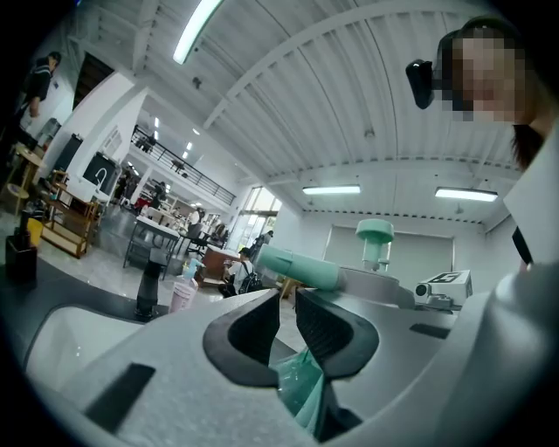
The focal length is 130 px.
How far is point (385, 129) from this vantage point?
1218 millimetres

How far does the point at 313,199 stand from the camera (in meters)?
3.769

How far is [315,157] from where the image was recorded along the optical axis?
7.303ft

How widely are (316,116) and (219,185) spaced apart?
17.546 ft

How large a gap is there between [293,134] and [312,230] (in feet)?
9.844

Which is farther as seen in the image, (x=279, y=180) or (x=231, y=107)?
(x=279, y=180)

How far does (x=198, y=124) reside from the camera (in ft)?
6.056

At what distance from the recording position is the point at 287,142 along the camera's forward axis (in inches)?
81.14

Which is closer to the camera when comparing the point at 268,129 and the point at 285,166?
the point at 268,129

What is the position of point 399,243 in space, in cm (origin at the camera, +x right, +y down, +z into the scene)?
(301.4, 52.7, 276.4)

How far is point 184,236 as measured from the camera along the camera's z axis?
2370 mm

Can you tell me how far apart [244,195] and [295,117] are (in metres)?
4.767

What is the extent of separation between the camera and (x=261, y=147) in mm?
2427

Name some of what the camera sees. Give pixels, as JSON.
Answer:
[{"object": "nozzle", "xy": [296, 266]}]

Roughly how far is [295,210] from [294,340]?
11.594 feet

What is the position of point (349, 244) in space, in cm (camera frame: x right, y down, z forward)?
(191.1, 61.2, 356.1)

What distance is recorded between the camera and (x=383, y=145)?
4.725 feet
